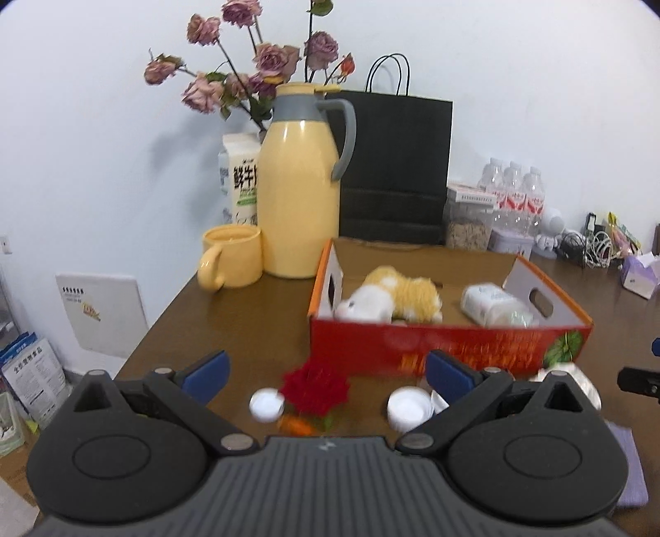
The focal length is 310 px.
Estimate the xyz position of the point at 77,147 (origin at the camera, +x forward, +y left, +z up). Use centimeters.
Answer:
(63.7, 75.6, 38.5)

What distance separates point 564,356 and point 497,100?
632 mm

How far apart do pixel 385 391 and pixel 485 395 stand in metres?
0.219

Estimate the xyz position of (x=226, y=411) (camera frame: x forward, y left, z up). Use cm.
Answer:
(25.3, 9.3, -12.4)

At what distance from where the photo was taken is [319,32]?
408 millimetres

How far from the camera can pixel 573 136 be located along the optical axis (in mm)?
602

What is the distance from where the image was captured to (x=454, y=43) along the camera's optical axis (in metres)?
0.536

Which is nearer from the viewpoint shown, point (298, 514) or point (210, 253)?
point (298, 514)

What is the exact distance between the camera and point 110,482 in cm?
3.7

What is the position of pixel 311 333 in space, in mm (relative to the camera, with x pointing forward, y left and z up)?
(280, 16, -52)

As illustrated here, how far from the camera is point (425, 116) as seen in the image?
525 mm

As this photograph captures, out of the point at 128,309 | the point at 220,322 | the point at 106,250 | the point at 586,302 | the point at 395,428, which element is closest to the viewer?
the point at 395,428

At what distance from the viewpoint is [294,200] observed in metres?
0.456

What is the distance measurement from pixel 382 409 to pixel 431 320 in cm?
15.2

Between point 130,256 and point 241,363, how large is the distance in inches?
27.47

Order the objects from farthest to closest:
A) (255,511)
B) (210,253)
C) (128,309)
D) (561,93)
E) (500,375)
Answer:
(128,309), (561,93), (210,253), (500,375), (255,511)

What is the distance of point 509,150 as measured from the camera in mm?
643

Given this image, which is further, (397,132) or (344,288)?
(397,132)

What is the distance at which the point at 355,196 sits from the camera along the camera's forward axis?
603 millimetres

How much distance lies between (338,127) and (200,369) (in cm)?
55.2

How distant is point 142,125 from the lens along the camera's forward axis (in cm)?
63.0

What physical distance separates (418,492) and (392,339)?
0.235 meters
